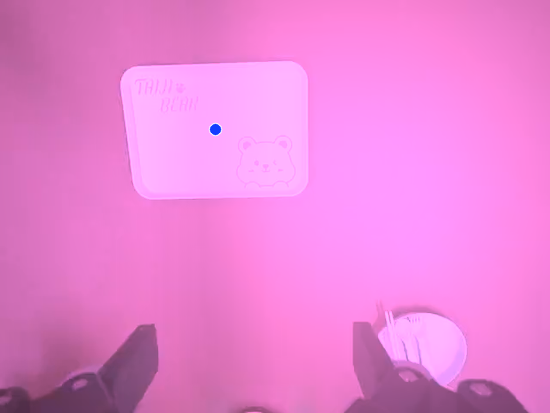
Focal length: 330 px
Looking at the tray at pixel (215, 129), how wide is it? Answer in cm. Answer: approx. 31.1 centimetres
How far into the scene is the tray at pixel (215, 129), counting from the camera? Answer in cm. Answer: approx. 56.5 centimetres
